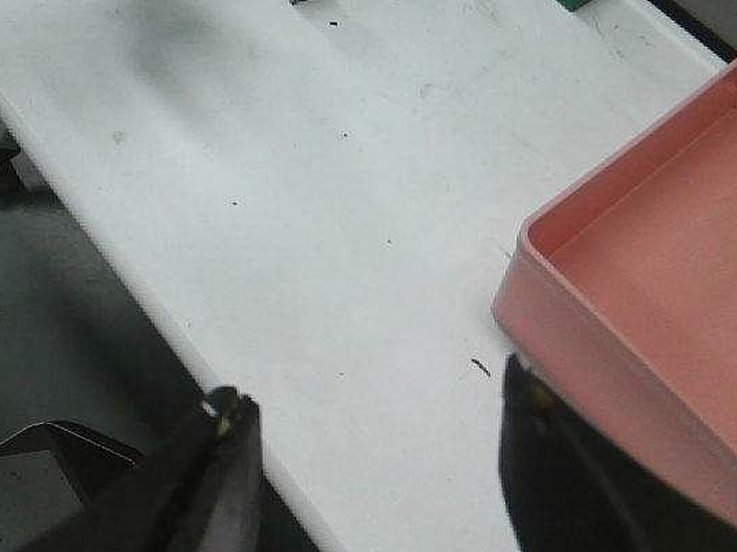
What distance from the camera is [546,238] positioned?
404 millimetres

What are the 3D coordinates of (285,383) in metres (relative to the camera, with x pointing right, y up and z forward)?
(-0.049, -0.064, 0.406)

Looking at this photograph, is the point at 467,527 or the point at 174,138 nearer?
the point at 467,527

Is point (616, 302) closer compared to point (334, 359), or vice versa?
point (334, 359)

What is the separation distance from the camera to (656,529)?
0.073m

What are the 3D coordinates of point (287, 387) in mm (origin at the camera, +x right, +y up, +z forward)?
(-48, -66, 405)

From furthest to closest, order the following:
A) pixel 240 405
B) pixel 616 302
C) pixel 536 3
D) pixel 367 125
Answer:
pixel 536 3 → pixel 367 125 → pixel 616 302 → pixel 240 405

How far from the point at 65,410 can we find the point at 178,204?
0.774m

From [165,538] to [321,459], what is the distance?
32.4 centimetres

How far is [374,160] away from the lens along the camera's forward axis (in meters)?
0.480

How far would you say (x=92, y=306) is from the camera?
1.160 meters

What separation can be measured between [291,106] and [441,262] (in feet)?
0.526

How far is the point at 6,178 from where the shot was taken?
1.225 meters

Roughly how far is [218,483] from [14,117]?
453 millimetres

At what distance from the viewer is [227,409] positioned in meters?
0.097

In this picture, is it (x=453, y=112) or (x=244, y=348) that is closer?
(x=244, y=348)

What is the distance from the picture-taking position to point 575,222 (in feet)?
1.417

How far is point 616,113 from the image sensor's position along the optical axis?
519mm

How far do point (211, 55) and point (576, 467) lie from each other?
0.478 m

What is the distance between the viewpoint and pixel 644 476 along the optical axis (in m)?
0.082

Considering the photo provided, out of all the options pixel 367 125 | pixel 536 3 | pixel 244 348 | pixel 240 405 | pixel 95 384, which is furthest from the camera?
pixel 95 384

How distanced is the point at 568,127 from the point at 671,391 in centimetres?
24.9

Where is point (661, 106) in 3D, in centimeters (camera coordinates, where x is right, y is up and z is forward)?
(22.7, 13.2, 52.6)
